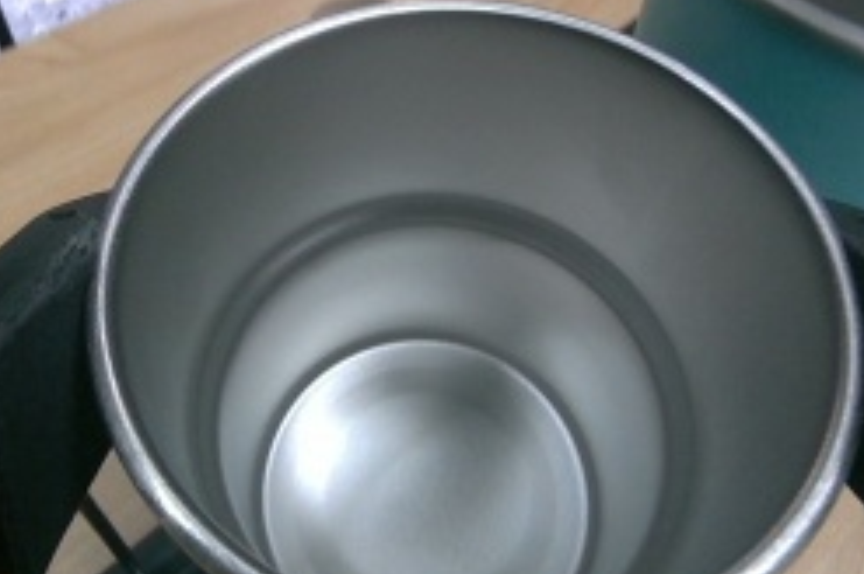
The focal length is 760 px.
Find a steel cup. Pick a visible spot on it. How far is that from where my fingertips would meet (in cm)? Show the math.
Where the fingertips would meet: pixel (446, 257), depth ~ 11.4 cm
Steel cup: pixel (463, 327), depth ~ 13.2 cm
Forward = object depth - fingertip depth = 13.2 - 11.4 = 1.8 cm
Right of the fingertips ~ 0.5 cm
Down from the fingertips ~ 1.3 cm
Total distance = sqrt(forward**2 + right**2 + down**2) = sqrt(1.8**2 + 0.5**2 + 1.3**2) = 2.3 cm
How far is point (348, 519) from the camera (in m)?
0.115
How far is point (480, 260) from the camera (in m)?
0.126
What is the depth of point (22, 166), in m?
0.287
